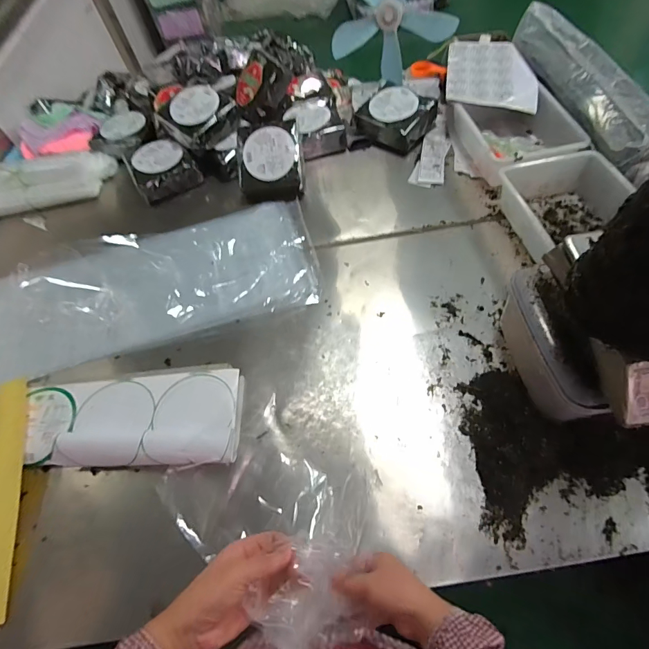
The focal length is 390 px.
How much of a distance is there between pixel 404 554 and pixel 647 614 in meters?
0.967

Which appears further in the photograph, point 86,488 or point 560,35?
point 560,35

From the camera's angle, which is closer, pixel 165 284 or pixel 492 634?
pixel 492 634

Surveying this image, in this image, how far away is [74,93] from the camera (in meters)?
2.066

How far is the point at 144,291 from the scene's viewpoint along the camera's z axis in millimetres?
974

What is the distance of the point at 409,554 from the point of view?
0.650 meters

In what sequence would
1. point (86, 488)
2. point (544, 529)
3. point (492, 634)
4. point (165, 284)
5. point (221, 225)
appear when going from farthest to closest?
point (221, 225)
point (165, 284)
point (86, 488)
point (544, 529)
point (492, 634)

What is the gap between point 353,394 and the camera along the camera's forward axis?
81.0 cm

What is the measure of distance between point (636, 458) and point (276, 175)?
106.5 centimetres

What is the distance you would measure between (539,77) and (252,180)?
3.005 ft

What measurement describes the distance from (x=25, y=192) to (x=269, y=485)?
1.177 metres

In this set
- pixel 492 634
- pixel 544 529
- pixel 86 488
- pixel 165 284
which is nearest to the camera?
pixel 492 634

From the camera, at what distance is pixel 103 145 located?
1.301 metres

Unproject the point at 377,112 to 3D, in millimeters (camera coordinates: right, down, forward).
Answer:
(167, -660, 1188)

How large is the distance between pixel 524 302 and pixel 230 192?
3.110ft

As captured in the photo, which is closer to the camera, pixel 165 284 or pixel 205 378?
pixel 205 378

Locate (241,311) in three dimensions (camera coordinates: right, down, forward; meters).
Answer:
(-0.198, -0.032, 0.948)

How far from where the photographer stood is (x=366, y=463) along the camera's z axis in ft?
2.423

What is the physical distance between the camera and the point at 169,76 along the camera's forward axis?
1304 mm

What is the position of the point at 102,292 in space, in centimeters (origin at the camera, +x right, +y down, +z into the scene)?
(-58.1, -8.6, 104.3)

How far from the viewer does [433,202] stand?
1087mm

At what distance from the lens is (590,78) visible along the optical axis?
103.6 centimetres

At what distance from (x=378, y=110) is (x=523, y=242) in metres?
0.616
